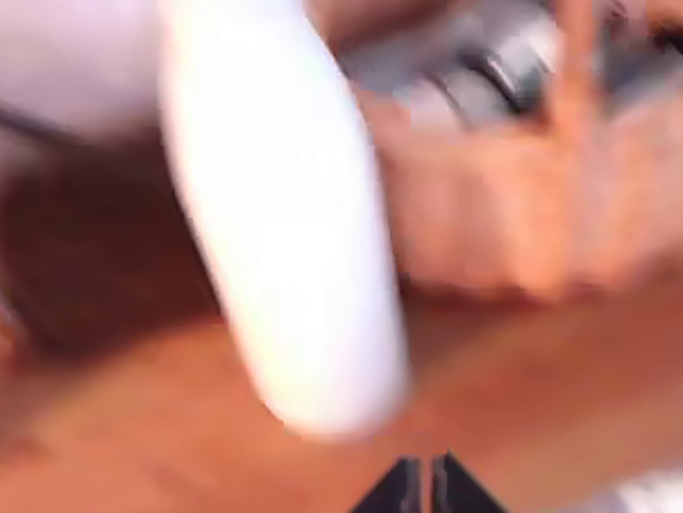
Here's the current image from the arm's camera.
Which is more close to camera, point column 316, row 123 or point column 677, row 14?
Point column 316, row 123
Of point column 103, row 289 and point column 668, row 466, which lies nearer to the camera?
Point column 668, row 466
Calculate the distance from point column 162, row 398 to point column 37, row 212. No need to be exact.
156 mm
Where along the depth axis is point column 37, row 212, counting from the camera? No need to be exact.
591 mm
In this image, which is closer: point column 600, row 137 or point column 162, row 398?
Point column 600, row 137
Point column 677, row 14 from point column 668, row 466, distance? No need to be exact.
229 mm
